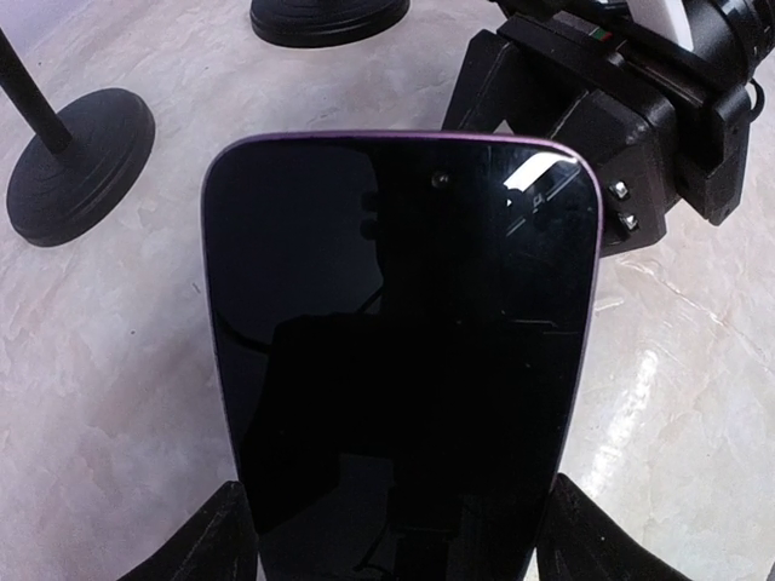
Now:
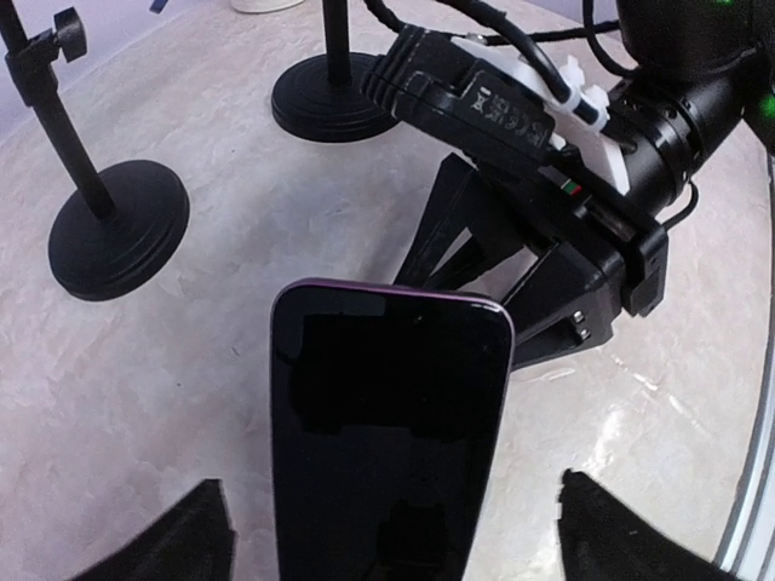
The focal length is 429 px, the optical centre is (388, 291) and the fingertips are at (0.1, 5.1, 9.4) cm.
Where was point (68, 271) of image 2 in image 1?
[23, 216]
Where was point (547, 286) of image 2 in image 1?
[578, 142]
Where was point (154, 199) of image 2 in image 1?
[112, 122]
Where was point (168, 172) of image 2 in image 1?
[132, 96]
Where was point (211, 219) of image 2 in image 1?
[177, 141]
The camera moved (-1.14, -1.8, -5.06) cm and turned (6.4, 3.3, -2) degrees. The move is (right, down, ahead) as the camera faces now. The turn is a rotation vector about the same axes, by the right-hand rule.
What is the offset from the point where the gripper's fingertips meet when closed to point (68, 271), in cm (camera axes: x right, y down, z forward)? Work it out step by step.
Match in image 1: (23, 216)
Lens distortion: too large to triangulate
Depth ~ 22.3 cm
Right of the camera ~ -20.7 cm
Down from the camera ~ -1.3 cm
From the fingertips = (right, down, depth) - fingertips = (-20.7, -1.3, 22.3) - (0.1, 5.1, 9.4) = (-20.8, -6.4, 12.9) cm
Between the fingers? no
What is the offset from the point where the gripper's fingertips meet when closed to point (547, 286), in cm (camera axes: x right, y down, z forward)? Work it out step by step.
Match in image 1: (578, 142)
Lens distortion: too large to triangulate
Depth ~ 13.5 cm
Right of the camera ~ 5.3 cm
Down from the camera ~ -0.2 cm
From the fingertips = (right, down, depth) - fingertips = (5.3, -0.2, 13.5) - (0.1, 5.1, 9.4) = (5.2, -5.3, 4.1) cm
Between the fingers? no
